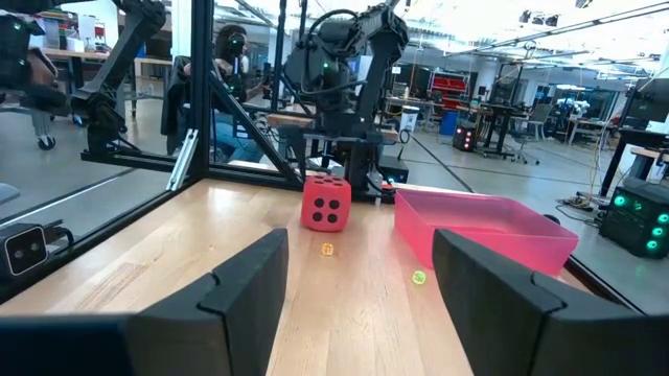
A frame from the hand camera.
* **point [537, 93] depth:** 4.87 m
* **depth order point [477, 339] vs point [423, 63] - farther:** point [423, 63]
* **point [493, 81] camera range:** 4.88 m
